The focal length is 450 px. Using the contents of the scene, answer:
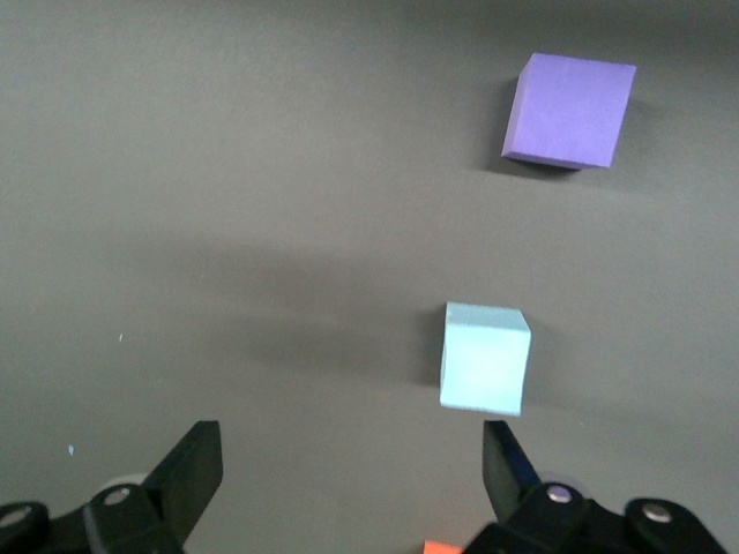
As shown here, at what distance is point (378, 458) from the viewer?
0.414 metres

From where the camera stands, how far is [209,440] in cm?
14.1

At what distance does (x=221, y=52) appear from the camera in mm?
364

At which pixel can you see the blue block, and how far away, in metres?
(486, 358), 0.317 metres

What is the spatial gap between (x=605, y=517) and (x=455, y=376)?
0.723 ft

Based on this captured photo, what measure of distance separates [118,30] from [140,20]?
22mm

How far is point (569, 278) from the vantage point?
1.160ft

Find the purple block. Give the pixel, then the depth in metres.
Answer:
[569, 110], 0.279 metres

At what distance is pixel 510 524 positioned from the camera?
0.092 metres

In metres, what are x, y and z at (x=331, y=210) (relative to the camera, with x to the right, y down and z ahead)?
(-0.034, -0.057, 0.375)

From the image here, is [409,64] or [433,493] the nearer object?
[409,64]

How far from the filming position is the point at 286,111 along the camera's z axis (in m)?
0.364

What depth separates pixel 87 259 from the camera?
0.424 m

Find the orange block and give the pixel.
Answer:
(439, 547)

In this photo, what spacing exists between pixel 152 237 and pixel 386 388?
0.253m

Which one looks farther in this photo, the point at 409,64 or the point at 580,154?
the point at 409,64

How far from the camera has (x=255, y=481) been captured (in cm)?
44.2

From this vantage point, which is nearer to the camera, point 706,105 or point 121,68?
point 706,105

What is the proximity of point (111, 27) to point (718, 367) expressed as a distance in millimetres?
570

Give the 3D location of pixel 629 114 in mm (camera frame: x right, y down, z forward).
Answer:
(188, -120, 324)
